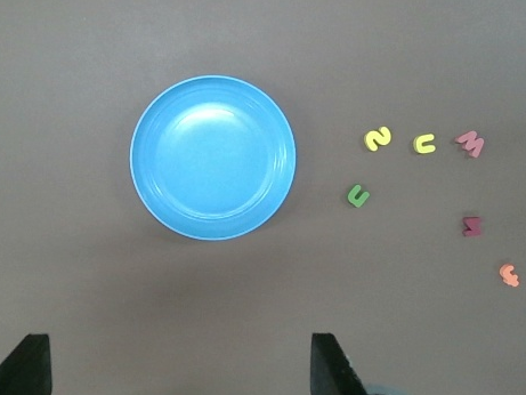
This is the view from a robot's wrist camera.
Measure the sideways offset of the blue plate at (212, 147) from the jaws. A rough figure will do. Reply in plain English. Estimate: 13 mm to the right.
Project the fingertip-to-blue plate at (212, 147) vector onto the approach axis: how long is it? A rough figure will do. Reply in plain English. 387 mm forward.
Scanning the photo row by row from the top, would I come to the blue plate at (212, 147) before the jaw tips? Yes.
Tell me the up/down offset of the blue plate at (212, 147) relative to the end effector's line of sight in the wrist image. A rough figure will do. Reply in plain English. Looks like 63 mm up.
